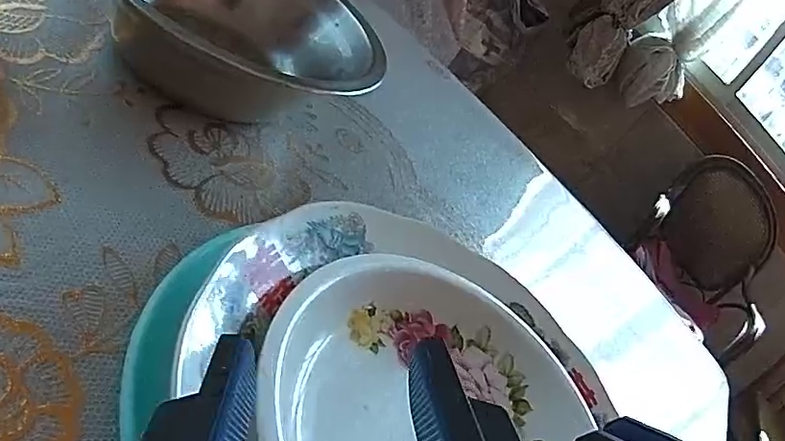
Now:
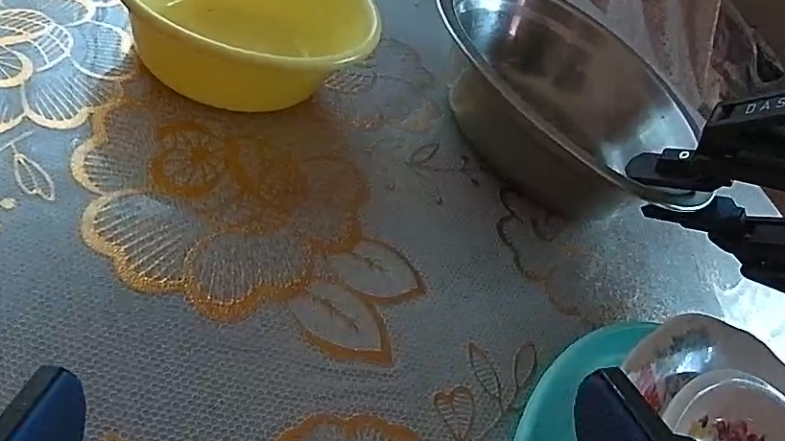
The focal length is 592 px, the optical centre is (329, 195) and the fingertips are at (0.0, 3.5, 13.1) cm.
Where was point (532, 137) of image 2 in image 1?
[181, 51]
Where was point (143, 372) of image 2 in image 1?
out of view
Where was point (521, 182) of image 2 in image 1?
[182, 98]
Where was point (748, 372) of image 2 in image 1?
[411, 257]
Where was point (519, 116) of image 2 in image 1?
[165, 32]
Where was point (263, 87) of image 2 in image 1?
out of view
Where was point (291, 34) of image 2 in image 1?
out of view
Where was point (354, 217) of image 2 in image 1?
out of view
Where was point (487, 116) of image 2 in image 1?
[139, 39]
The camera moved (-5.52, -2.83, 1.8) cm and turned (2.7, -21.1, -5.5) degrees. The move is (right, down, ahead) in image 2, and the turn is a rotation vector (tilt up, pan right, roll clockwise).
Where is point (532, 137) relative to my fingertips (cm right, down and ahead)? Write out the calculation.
Same point in image 1: (181, 51)
Lens distortion: too large to triangulate
Depth ~ 24.4 cm
Right of the camera ~ 8.8 cm
Down from the camera ~ -2.5 cm
Offset = (right, down, depth) - fingertips = (8.8, -2.5, 24.4) - (0.0, 3.5, 13.1) = (8.8, -6.0, 11.3) cm
Between the fingers? no
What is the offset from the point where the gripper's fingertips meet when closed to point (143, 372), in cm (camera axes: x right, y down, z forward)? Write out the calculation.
Same point in image 1: out of view, so can't triangulate
Depth ~ 15.2 cm
Right of the camera ~ -5.1 cm
Down from the camera ~ 4.9 cm
Offset = (right, down, depth) - fingertips = (-5.1, 4.9, 15.2) - (0.0, 3.5, 13.1) = (-5.1, 1.4, 2.1) cm
Between the fingers? no
